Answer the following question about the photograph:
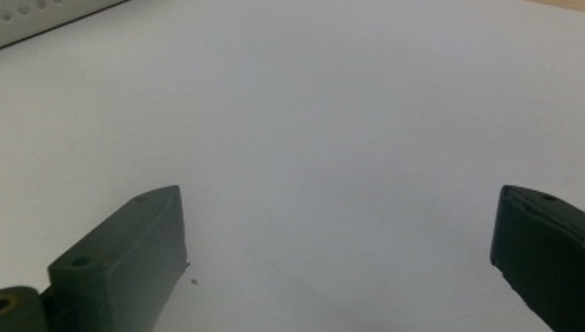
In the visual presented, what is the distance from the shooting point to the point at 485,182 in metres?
0.187

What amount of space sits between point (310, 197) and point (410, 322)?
0.076 metres

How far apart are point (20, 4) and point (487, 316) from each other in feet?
1.360

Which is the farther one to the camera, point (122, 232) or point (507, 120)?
point (507, 120)

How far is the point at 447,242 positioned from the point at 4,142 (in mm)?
271

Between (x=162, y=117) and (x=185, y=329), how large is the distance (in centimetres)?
14.6

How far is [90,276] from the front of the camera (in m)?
0.060

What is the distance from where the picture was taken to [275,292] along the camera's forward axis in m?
0.153

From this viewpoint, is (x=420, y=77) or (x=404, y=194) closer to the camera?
(x=404, y=194)

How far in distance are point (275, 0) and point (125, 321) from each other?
362 millimetres

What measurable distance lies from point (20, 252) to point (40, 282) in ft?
0.078

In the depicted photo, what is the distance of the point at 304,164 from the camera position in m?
0.205

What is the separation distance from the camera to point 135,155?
21.9 cm

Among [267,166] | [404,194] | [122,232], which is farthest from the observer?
[267,166]

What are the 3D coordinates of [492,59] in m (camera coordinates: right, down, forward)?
(0.151, -0.081, 0.269)

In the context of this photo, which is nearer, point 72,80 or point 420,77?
point 420,77

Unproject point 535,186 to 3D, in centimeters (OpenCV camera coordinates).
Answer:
(12.7, 1.0, 18.3)

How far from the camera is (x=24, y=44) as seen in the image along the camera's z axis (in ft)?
1.098

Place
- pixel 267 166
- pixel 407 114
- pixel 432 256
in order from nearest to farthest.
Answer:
pixel 432 256
pixel 267 166
pixel 407 114

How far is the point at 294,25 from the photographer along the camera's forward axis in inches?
12.93

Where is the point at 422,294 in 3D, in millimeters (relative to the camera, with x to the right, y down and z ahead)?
(55, 54, 148)

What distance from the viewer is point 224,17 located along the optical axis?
351 mm

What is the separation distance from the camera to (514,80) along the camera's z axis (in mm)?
249
